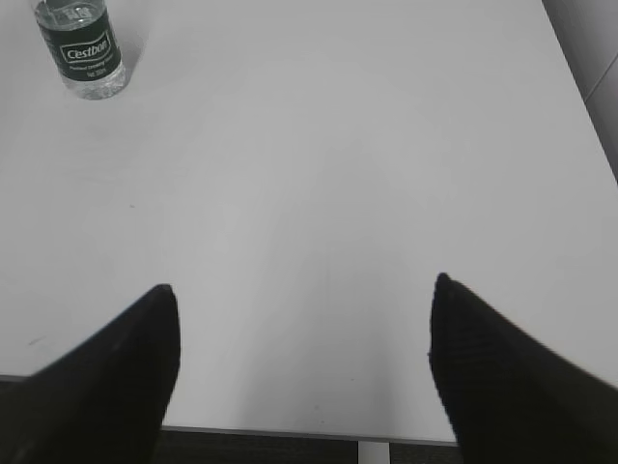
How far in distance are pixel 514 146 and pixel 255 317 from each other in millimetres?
298

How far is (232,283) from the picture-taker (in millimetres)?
360

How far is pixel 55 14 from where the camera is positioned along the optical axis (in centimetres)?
38.0

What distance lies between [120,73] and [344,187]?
23.9 cm

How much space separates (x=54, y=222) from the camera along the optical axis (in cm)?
38.0

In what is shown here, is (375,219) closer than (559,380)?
No

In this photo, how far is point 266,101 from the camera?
0.47 metres

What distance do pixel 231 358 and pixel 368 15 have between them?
42.9cm

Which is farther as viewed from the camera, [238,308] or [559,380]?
[238,308]

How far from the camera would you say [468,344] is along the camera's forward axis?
0.10 meters

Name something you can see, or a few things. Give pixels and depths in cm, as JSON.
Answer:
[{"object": "bottle", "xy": [79, 45], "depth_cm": 40.2}]

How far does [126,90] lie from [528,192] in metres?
0.39

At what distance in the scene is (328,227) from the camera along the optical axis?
394mm

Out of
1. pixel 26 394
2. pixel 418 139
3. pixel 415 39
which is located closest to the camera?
pixel 26 394

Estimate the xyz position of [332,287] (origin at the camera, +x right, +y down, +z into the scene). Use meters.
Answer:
(0.017, 0.056, 0.364)

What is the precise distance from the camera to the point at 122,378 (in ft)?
0.28

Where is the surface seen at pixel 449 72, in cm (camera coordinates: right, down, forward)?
(15.0, -15.3, 51.6)

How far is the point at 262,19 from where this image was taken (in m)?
0.55
